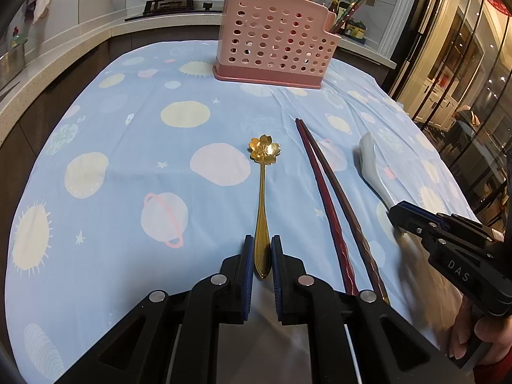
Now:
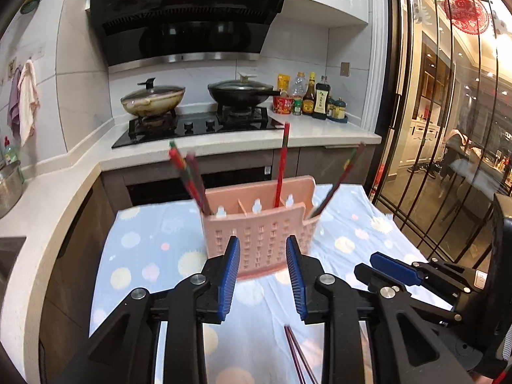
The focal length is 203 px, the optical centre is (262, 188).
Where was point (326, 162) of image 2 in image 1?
hidden
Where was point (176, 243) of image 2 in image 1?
[182, 58]
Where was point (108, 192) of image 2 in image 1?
[112, 55]
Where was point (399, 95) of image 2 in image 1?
[420, 34]
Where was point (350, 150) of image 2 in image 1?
[363, 61]
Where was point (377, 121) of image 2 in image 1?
[395, 51]
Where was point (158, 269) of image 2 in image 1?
[157, 70]
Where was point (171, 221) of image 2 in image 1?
[180, 48]
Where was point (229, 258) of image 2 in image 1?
on the gripper
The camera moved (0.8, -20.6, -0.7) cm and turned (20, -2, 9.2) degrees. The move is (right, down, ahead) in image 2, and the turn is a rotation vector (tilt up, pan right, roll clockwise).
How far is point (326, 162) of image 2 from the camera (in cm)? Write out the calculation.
Same point in image 1: hidden, so can't triangulate
Depth ~ 91.8 cm
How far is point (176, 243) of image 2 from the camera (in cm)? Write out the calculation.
Same point in image 1: (182, 58)
Lens distortion: too large to triangulate
Depth ~ 36.6 cm
